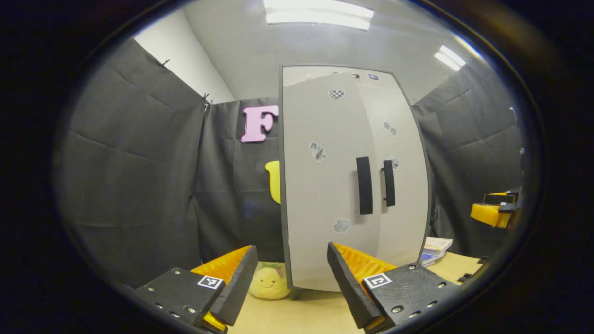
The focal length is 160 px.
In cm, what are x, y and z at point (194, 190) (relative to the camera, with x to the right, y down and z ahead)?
(-76.3, 20.2, 97.1)

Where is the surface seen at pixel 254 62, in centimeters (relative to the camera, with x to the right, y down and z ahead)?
(-72.8, -209.1, 209.9)

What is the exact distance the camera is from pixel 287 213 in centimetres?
44.5

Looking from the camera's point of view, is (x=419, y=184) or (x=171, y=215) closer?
(x=419, y=184)

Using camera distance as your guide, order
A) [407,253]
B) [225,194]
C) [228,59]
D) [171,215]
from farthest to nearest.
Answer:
1. [228,59]
2. [225,194]
3. [171,215]
4. [407,253]

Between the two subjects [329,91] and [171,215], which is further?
[171,215]

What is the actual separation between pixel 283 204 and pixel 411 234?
49.2 cm

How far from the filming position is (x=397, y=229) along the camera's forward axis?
418mm

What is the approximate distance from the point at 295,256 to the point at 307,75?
0.78 metres

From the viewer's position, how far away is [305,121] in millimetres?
486

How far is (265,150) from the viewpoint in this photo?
113.0 cm

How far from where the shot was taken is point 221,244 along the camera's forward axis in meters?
0.91

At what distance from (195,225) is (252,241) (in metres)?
0.43

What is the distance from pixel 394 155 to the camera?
0.47m

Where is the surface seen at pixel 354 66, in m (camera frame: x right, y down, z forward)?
(0.282, -0.552, 0.566)

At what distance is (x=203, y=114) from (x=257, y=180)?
89.4 cm

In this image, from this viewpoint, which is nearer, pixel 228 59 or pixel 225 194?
pixel 225 194

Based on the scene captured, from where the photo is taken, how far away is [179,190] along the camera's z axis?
809 mm

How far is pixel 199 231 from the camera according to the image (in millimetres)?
887

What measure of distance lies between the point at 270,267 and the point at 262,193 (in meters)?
0.57

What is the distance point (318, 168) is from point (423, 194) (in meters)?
0.42

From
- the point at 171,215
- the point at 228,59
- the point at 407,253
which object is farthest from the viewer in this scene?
the point at 228,59

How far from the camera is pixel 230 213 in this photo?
97.6 cm
